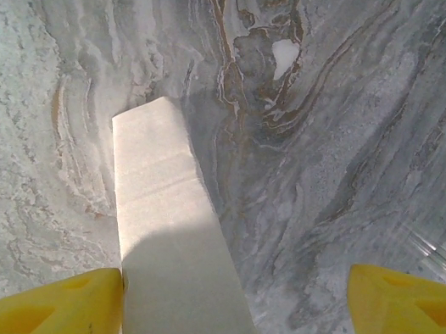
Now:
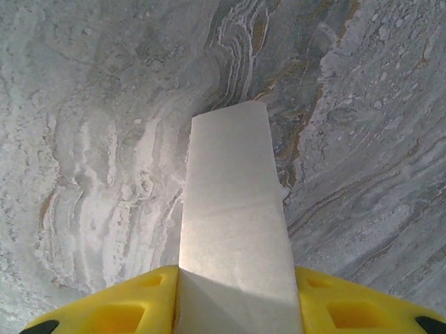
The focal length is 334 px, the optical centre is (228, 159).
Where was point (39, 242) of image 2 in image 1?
[60, 158]
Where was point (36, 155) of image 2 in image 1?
[28, 32]
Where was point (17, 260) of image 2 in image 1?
[43, 188]
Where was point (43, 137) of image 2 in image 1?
[30, 4]
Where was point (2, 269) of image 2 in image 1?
[31, 204]
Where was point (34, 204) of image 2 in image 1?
[42, 106]
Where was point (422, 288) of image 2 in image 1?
[438, 158]
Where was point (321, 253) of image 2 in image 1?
[342, 128]
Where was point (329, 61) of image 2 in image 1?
out of view
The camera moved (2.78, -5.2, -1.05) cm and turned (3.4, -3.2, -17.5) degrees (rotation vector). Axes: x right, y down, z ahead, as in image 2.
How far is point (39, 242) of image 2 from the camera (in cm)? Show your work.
Same point in image 1: (60, 158)
Lens distortion: small
Without the rotation = (60, 158) rotated by (-3.4, 3.2, 17.5) degrees = (88, 131)
Shift in y = 131 − 242 = -111 px
Pixels from centre = 131 − 159 = -28 px
Depth = (focal length × move down − pixels from centre × move ahead) ÷ shift = (334 × (-5.2) − (-28) × (-1.05)) ÷ (-111) = (-1736.8 − 29.4) ÷ (-111) = -1766.2 ÷ (-111) = 15.9 cm
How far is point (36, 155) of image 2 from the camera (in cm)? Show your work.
Same point in image 1: (28, 32)
Lens distortion: small
Without the rotation = (28, 32) rotated by (-3.4, 3.2, 17.5) degrees = (98, 9)
Shift in y = 9 − 155 = -146 px
Pixels from centre = 9 − 159 = -150 px
Depth = (focal length × move down − pixels from centre × move ahead) ÷ shift = (334 × (-5.2) − (-150) × (-1.05)) ÷ (-146) = (-1736.8 − 157.5) ÷ (-146) = -1894.3 ÷ (-146) = 13.0 cm
